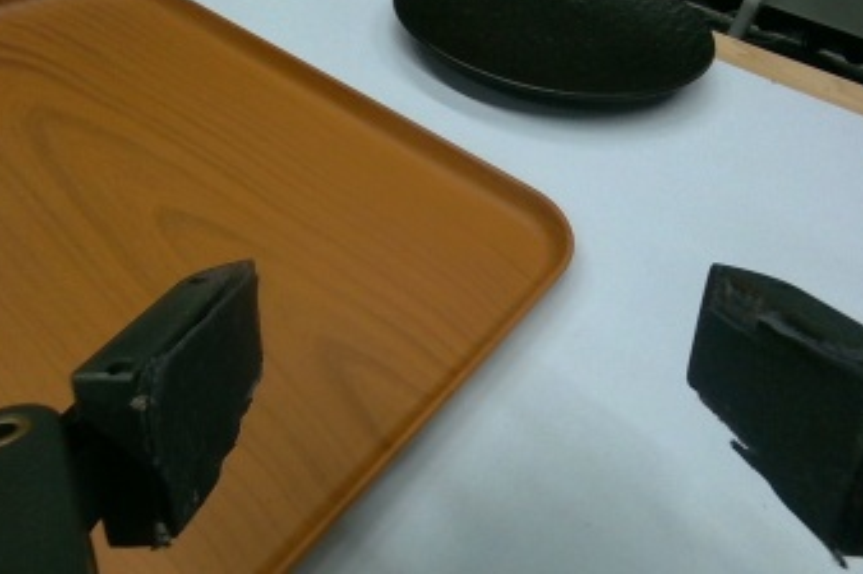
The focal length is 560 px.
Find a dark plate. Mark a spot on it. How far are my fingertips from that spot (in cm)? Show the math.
Where the fingertips would meet: pixel (464, 299), depth ~ 11.2 cm
Dark plate: pixel (562, 31), depth ~ 37.3 cm
Forward = object depth - fingertip depth = 37.3 - 11.2 = 26.1 cm
Right of the fingertips ~ 8.7 cm
Down from the fingertips ~ -16.5 cm
Straight-line distance = sqrt(forward**2 + right**2 + down**2) = sqrt(26.1**2 + 8.7**2 + (-16.5)**2) = 32.1 cm
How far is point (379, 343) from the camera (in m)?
0.21
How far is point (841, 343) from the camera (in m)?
0.07
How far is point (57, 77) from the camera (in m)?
0.30
